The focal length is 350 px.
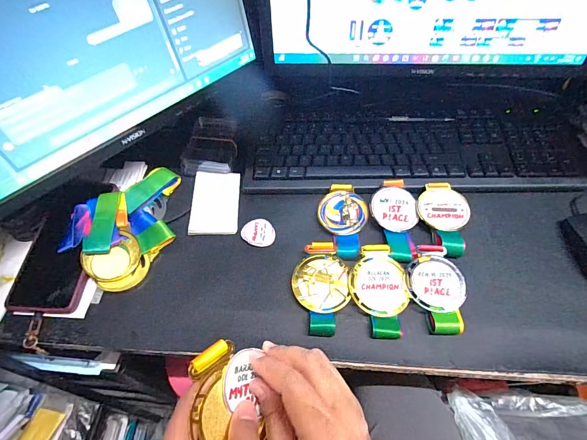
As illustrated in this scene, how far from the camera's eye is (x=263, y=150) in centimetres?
48.9

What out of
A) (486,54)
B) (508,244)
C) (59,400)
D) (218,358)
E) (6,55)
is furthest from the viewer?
(59,400)

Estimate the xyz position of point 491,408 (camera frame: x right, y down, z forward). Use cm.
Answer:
(25.2, 24.0, 44.0)

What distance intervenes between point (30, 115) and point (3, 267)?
0.202m

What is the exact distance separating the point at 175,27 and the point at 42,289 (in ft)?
1.185

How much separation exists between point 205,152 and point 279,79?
0.150 metres

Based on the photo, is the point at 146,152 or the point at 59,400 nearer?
the point at 146,152

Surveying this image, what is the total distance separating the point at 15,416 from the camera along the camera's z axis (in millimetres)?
483

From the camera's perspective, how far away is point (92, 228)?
0.407 m

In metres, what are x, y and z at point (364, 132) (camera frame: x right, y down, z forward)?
(0.102, -0.126, 0.498)

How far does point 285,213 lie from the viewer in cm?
44.4

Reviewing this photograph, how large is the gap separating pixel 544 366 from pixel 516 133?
12.39 inches

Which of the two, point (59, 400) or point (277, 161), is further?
point (59, 400)

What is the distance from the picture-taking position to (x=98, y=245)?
15.51 inches

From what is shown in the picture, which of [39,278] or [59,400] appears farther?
[59,400]

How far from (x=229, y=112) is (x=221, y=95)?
0.026 m

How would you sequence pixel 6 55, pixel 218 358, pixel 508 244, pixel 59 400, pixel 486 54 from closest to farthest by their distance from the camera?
pixel 218 358 → pixel 6 55 → pixel 508 244 → pixel 486 54 → pixel 59 400

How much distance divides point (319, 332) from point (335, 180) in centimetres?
20.3

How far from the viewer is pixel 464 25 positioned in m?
0.439

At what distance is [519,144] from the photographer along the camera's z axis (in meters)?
0.477

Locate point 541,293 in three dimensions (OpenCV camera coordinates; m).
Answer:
(0.267, 0.080, 0.373)

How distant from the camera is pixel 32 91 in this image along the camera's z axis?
0.331m

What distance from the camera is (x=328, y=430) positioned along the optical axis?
0.210 m
